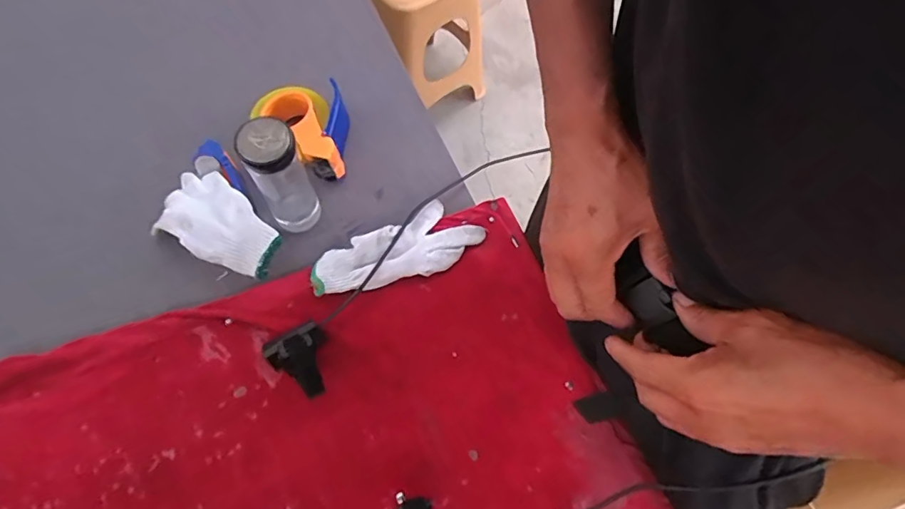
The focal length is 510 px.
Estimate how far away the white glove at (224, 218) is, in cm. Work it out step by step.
Edges: (167, 195), (273, 253)
Actual size ≈ 16.1 cm
Apparent size = √((273 - 167)² + (253 - 195)²) = 121 px
Distance = focal length × actual size / apparent size = 510 × 16.1 / 121 = 67.9 cm
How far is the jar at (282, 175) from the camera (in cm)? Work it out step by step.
Edges: (249, 119), (311, 228)
Actual size ≈ 16.1 cm
Apparent size = √((311 - 249)² + (228 - 119)²) = 125 px
Distance = focal length × actual size / apparent size = 510 × 16.1 / 125 = 65.7 cm
